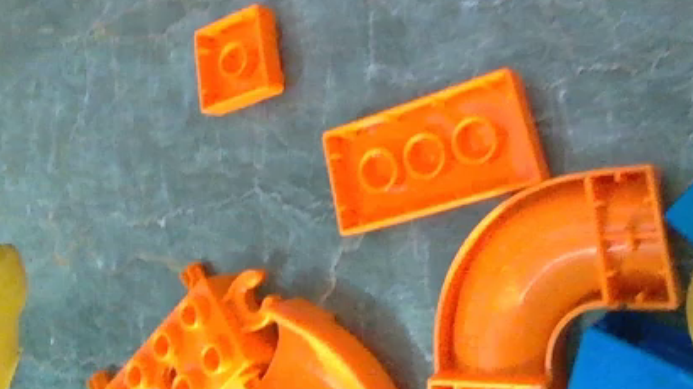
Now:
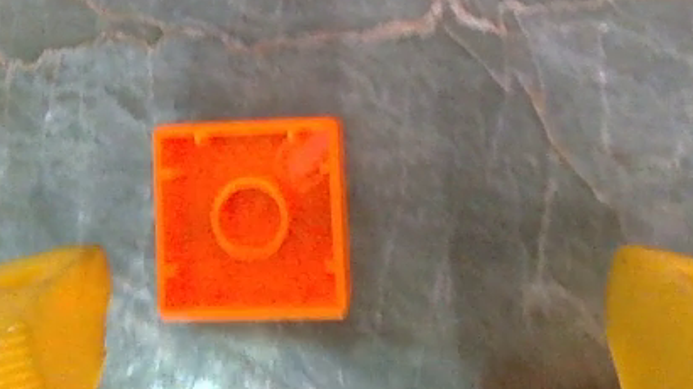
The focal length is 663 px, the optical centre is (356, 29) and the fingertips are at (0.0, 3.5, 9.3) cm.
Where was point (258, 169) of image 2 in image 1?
[235, 38]
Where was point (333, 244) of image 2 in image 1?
[261, 59]
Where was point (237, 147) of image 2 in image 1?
[227, 32]
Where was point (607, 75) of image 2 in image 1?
out of view
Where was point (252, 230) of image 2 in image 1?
[234, 65]
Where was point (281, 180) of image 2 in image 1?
[243, 40]
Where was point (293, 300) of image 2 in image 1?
[249, 89]
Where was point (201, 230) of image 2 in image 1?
[216, 72]
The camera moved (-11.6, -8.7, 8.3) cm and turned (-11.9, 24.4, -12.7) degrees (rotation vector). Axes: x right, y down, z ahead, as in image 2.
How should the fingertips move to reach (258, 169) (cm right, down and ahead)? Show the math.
Match in image 1: (235, 38)
Lens distortion: small
Without the rotation = (235, 38) rotated by (11.9, -24.4, 12.7) degrees = (-92, -185)
Shift in y = -185 - 169 = -354 px
Pixels from centre = -185 - 29 = -214 px
Depth = (focal length * move down - pixels from centre * move ahead) / shift = (663 * (-8.7) - (-214) * 8.3) / (-354) = (-5768.1 - (-1776.2)) / (-354) = -3991.9 / (-354) = 11.3 cm
Right of the camera = (x - centre x) * depth / focal length = (258 - 356) * 11.3 / 663 = -1.7 cm
Down from the camera = (y - centre y) * depth / focal length = (169 - 29) * 11.3 / 663 = 2.4 cm
From the fingertips = (right, down, depth) - fingertips = (-1.7, 2.4, 11.3) - (0.0, 3.5, 9.3) = (-1.7, -1.1, 2.0) cm
Between the fingers? no
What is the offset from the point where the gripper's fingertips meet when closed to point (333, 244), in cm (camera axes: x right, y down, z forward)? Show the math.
Match in image 1: (261, 59)
Lens distortion: small
Without the rotation = (261, 59) rotated by (11.9, -24.4, 12.7) degrees = (-59, -150)
Shift in y = -150 - 244 = -394 px
Pixels from centre = -150 - 29 = -179 px
Depth = (focal length * move down - pixels from centre * move ahead) / shift = (663 * (-8.7) - (-179) * 8.3) / (-394) = (-5768.1 - (-1485.7)) / (-394) = -4282.4 / (-394) = 10.9 cm
Right of the camera = (x - centre x) * depth / focal length = (333 - 356) * 10.9 / 663 = -0.4 cm
Down from the camera = (y - centre y) * depth / focal length = (244 - 29) * 10.9 / 663 = 3.5 cm
From the fingertips = (right, down, depth) - fingertips = (-0.4, 3.5, 10.9) - (0.0, 3.5, 9.3) = (-0.4, 0.0, 1.6) cm
Between the fingers? maybe
